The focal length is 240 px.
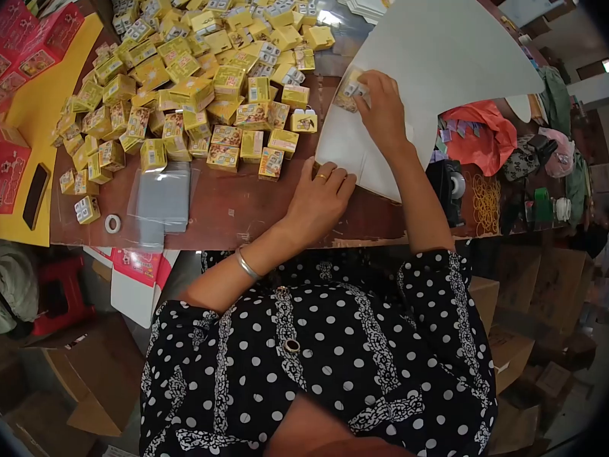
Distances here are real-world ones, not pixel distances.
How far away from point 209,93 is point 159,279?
77.1 centimetres

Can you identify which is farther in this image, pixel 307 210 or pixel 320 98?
pixel 320 98

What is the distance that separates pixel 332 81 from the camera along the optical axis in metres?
0.426

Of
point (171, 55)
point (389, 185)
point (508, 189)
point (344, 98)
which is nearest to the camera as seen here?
point (171, 55)

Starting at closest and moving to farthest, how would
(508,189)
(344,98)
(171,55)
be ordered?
(171,55) → (344,98) → (508,189)

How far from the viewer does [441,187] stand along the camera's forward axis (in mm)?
441

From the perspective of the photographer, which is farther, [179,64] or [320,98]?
[320,98]

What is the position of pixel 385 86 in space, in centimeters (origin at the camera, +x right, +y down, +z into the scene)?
(13.4, -22.6, 31.1)

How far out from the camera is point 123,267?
713 millimetres

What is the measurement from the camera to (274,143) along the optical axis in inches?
14.35

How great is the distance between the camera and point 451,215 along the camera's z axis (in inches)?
16.92

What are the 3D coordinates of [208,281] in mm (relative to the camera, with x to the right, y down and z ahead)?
(-142, 81, 326)

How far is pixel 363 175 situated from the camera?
0.436 metres

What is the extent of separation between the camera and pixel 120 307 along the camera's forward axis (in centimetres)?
75.5

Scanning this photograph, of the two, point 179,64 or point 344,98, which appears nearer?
point 179,64

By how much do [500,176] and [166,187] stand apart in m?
0.889

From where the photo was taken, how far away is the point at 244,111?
0.321 meters

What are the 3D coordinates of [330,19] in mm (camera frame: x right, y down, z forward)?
(68, -472, 373)

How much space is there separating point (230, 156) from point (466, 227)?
586 millimetres

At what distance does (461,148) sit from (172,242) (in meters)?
0.710

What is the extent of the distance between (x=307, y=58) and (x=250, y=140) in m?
0.202

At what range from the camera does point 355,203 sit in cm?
44.6

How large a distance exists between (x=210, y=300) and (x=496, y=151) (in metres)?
0.783
